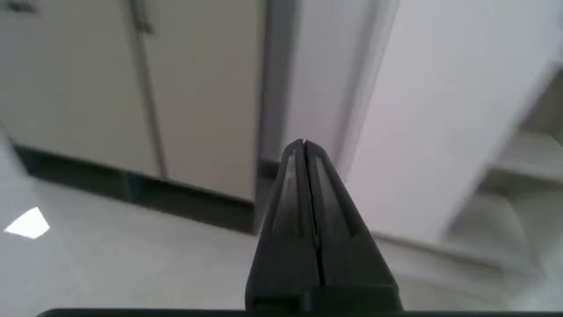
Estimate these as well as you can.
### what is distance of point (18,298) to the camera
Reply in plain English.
Point (18,298) appears at a camera distance of 549 millimeters.

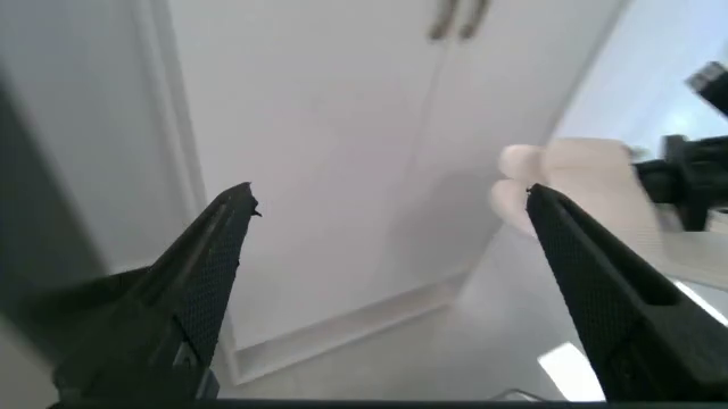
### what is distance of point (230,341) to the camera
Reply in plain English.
Point (230,341) appears at a camera distance of 485 millimeters.

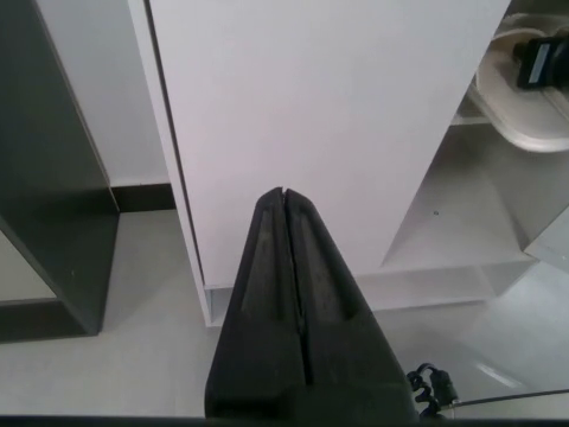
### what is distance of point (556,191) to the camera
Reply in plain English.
Point (556,191) appears at a camera distance of 448 millimeters.

